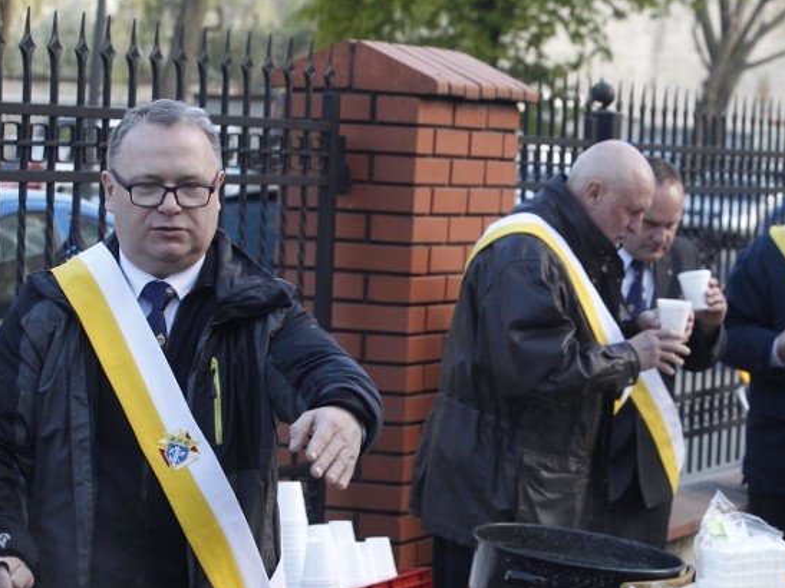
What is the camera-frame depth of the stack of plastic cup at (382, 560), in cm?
522.3
